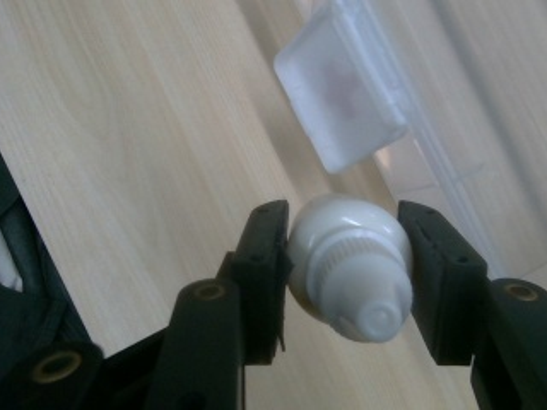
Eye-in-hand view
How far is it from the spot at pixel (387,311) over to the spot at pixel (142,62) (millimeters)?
239 millimeters
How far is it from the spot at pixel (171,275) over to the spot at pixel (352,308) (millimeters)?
196 millimeters
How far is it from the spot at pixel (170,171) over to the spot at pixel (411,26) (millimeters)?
189 millimeters
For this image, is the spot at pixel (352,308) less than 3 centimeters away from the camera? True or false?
False
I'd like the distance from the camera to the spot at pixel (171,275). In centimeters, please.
About 24.7 centimeters.
